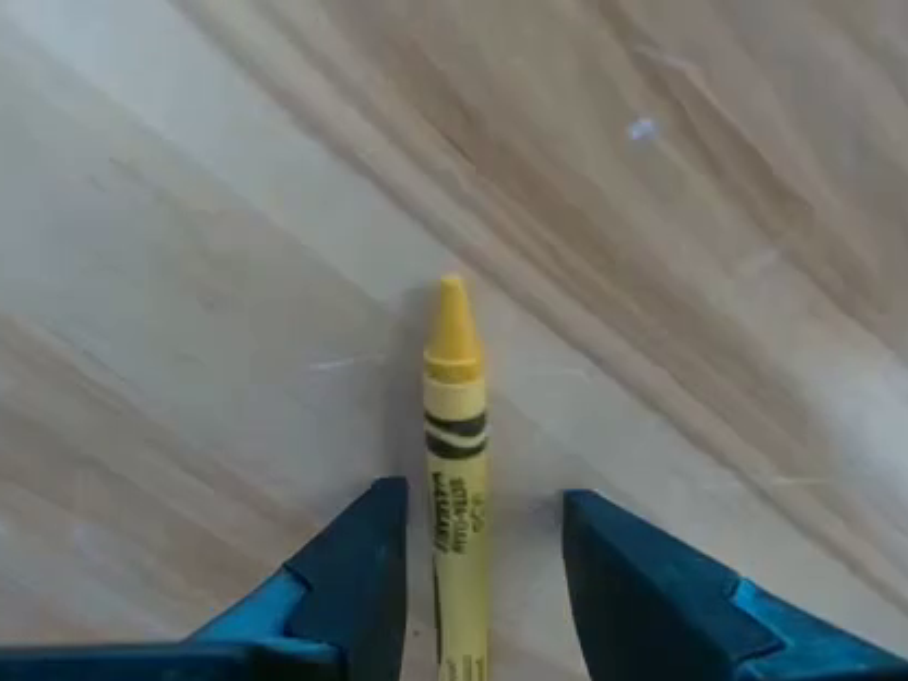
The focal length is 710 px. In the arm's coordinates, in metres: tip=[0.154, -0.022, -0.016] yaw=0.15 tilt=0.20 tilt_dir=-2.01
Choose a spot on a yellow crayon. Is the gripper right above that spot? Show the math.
Yellow crayon: pixel (457, 514)
Going straight down, the gripper lands at: (507, 514)
Error right in the image ≈ -0.007 m
Error up in the image ≈ 0.004 m
Image right, in the arm's axes = (cos(yaw), sin(yaw)) = (cos(0.15), sin(0.15)) = (0.989, 0.149)
Image up, in the arm's axes = (-sin(yaw), cos(yaw)) = (-0.149, 0.989)
Move = error right × image right + error up × image up = -0.007 × (0.989, 0.149) + 0.004 × (-0.149, 0.989) = (-0.008, 0.003) m
Target = tip + move = (0.154, -0.022) + (-0.008, 0.003) = (0.146, -0.019) m
Distance to move = √((-0.008)² + 0.003²) = 0.009 m
Lined up (within 0.02 m)? 0.009 < 0.02, so yes
